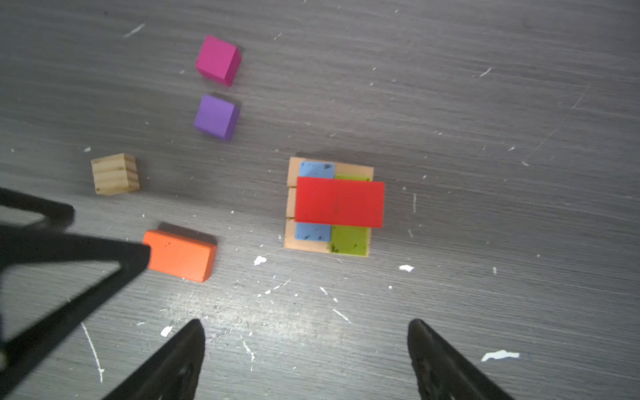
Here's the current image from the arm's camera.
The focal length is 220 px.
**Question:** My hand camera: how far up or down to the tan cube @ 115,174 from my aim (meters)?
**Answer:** 0.018 m up.

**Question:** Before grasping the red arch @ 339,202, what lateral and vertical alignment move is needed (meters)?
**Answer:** 0.023 m to the right / 0.019 m up.

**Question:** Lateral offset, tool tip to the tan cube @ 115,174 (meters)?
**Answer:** 0.168 m to the left.

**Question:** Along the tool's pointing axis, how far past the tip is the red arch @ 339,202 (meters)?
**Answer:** 0.072 m.

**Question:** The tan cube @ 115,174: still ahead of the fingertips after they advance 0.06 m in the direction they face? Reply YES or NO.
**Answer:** YES.

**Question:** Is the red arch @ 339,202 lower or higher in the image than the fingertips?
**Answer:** Higher.

